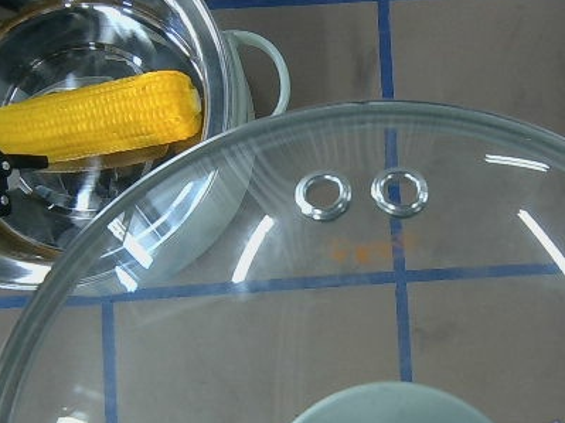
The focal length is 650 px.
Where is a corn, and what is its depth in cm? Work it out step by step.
Position in the image: (147, 109)
Endpoints: (85, 86), (99, 155)
Span in the image = √((99 − 85)² + (155 − 86)²) = 70 px
Real span ≈ 4.8 cm
Depth = focal length × real span ÷ span in the image = 650 × 4.8 ÷ 70 = 44.6 cm
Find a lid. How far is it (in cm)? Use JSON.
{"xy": [459, 282], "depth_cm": 52.9}
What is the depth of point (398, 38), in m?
0.545
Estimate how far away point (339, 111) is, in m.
0.218
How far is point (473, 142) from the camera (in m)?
0.221
